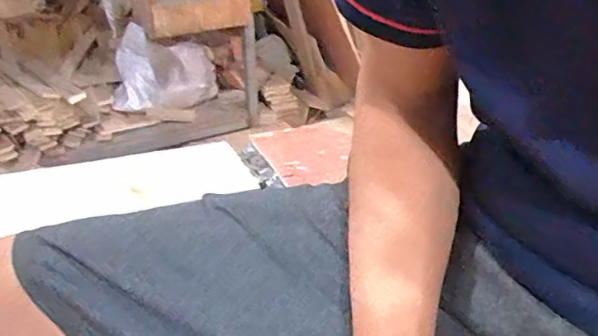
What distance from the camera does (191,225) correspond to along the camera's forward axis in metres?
0.421

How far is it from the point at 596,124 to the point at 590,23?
5.2 cm

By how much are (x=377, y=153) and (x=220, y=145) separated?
421mm

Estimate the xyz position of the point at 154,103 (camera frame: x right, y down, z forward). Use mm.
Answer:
(-381, -171, 1341)

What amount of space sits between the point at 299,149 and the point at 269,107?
739mm

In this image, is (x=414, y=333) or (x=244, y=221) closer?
(x=414, y=333)

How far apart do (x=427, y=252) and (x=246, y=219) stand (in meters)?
0.149

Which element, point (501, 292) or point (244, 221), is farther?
point (244, 221)

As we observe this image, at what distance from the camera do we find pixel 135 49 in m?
1.302

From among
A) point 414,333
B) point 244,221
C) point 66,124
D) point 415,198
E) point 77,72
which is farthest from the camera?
point 77,72

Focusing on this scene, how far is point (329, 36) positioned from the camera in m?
1.566

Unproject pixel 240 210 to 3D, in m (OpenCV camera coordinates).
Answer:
(-0.049, 0.036, 0.429)

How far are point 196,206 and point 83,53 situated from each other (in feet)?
4.502

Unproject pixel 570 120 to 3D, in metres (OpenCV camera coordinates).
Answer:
(0.134, -0.024, 0.254)

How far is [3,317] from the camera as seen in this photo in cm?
40.6

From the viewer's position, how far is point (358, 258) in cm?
37.7

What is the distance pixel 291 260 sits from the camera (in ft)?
1.322

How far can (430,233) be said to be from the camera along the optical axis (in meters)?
0.363

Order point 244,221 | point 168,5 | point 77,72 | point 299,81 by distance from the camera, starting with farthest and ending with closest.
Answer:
point 299,81 → point 77,72 → point 168,5 → point 244,221

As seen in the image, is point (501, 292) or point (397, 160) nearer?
point (501, 292)

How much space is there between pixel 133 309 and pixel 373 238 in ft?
0.603

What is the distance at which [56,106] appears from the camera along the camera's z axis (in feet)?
4.048

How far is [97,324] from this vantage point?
1.233 feet
